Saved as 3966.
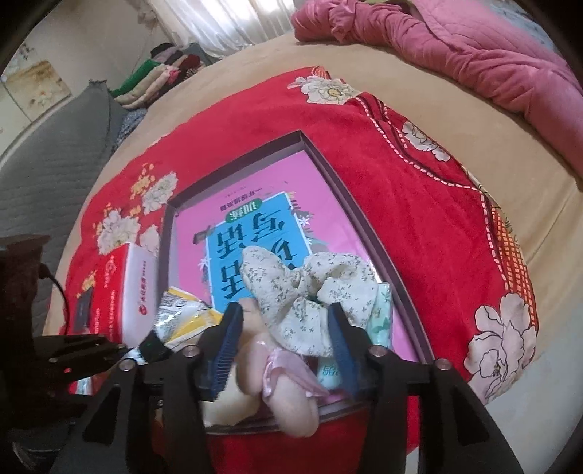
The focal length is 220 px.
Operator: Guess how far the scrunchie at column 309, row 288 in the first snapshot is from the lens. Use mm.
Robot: Around 149 millimetres.
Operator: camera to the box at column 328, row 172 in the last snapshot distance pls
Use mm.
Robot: I'd estimate 231 millimetres.
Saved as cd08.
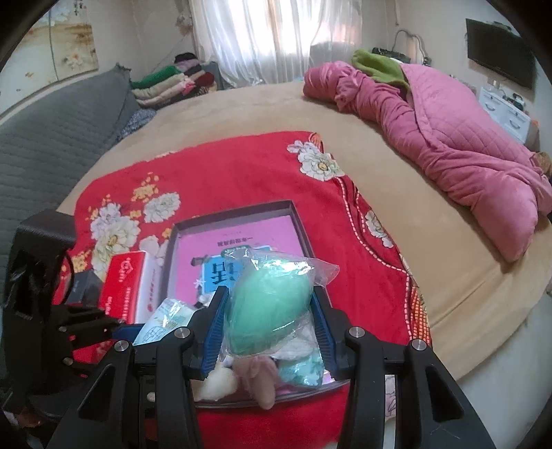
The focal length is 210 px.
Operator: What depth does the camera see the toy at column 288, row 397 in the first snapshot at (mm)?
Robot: Around 97 millimetres.
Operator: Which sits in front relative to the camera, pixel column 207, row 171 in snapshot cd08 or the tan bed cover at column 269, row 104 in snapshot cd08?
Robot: Looks like pixel column 207, row 171 in snapshot cd08.
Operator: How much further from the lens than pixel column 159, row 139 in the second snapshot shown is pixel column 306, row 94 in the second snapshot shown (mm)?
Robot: 142 millimetres more distance.
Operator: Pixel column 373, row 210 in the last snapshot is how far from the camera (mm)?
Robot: Roughly 350 millimetres.
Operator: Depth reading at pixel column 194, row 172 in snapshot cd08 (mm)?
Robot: About 534 millimetres from the camera.
